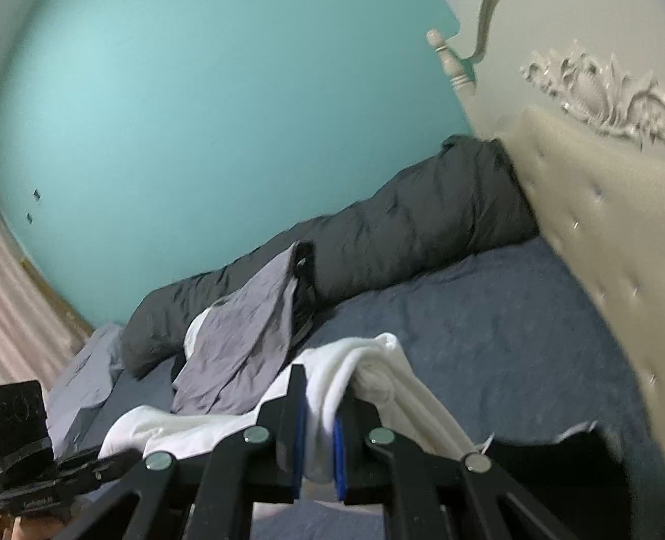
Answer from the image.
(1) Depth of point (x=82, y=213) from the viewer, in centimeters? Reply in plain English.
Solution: From the viewpoint of this photo, point (x=82, y=213) is 130.7 cm away.
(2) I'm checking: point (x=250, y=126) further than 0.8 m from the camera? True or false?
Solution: True.
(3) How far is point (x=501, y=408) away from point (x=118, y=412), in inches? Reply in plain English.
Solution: The distance of point (x=501, y=408) from point (x=118, y=412) is about 57.8 in.
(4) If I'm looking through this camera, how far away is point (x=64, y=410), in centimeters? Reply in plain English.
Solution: In camera coordinates, point (x=64, y=410) has a depth of 110.6 cm.
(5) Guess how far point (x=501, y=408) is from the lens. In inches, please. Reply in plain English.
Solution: The distance between the lens and point (x=501, y=408) is 17.3 in.
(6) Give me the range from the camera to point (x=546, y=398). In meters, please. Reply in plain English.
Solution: The depth of point (x=546, y=398) is 0.386 m.
